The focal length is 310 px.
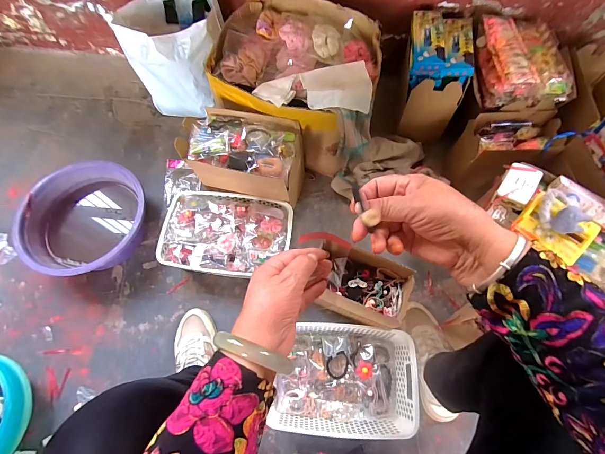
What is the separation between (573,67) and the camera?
74.7cm

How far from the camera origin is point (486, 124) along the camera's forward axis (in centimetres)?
77.0

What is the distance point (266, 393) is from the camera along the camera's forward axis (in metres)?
0.266

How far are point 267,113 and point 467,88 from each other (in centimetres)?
49.3

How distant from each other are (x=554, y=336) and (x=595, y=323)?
2.7 cm

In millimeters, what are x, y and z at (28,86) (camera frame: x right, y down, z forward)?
(-898, -460, 1029)

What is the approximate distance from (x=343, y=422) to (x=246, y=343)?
19.93 inches

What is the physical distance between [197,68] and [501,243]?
0.843 metres

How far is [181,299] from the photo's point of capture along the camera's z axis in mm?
776

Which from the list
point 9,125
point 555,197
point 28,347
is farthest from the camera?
point 9,125

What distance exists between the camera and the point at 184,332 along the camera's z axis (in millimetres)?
711

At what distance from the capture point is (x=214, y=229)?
73.4 cm

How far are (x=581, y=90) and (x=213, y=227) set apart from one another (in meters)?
0.925

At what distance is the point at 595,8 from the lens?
81.0 cm

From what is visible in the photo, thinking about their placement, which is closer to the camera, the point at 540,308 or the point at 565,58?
the point at 540,308

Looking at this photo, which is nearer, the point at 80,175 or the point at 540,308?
the point at 540,308

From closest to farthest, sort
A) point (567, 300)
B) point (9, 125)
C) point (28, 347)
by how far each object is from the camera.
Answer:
point (567, 300), point (28, 347), point (9, 125)

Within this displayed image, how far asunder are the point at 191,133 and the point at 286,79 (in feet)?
0.796

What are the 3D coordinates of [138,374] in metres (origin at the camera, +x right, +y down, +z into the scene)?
(-0.373, 0.335, 0.712)

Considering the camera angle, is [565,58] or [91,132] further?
[91,132]

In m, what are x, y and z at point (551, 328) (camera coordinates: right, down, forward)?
(0.188, 0.076, 0.236)

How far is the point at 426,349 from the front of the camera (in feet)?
2.182

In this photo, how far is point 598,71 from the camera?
85.7 centimetres
